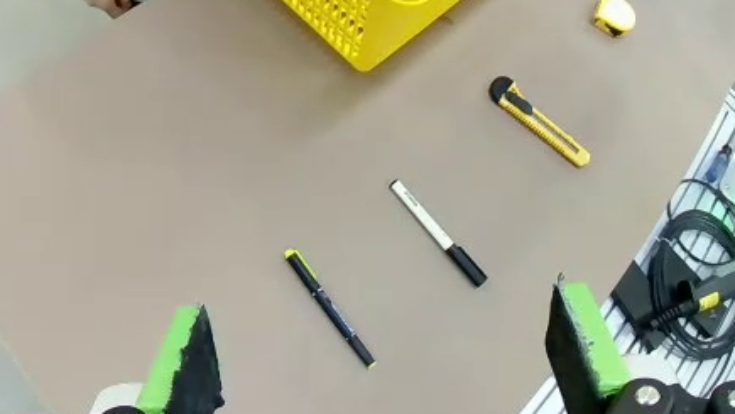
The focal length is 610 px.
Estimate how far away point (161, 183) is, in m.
0.580
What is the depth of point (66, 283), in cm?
51.9
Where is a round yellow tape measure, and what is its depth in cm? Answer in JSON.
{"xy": [614, 14], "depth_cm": 76.5}
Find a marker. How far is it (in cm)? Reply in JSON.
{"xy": [460, 257], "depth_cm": 59.0}
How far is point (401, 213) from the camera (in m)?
0.609
